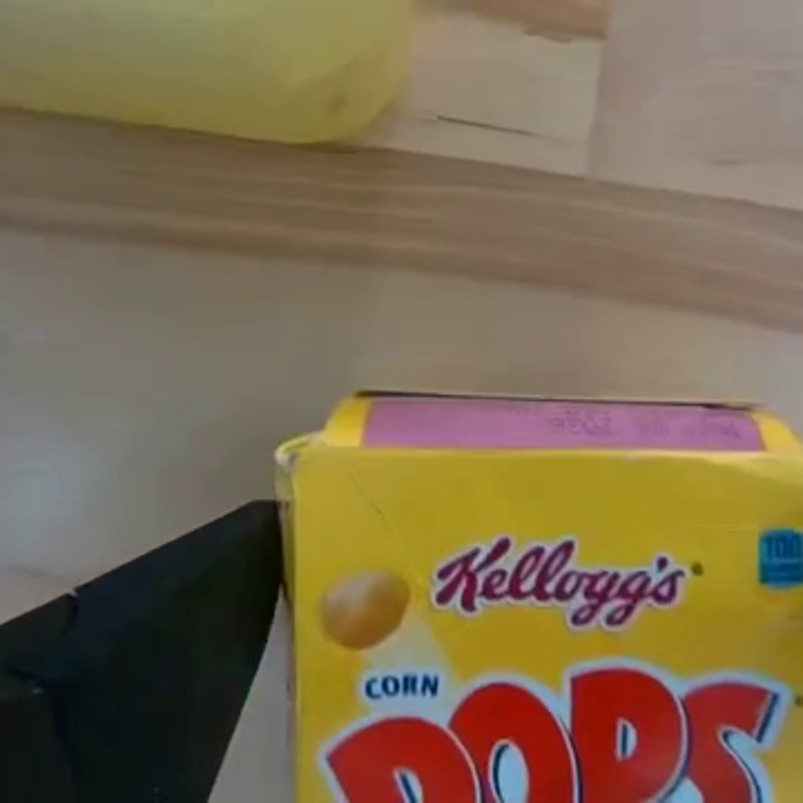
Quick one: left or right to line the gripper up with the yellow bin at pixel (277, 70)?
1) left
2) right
1
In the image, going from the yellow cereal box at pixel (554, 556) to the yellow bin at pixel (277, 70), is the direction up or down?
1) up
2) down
1
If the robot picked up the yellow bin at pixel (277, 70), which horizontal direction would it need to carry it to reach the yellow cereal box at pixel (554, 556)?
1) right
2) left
1
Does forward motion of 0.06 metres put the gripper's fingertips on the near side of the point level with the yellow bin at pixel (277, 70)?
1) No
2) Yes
1
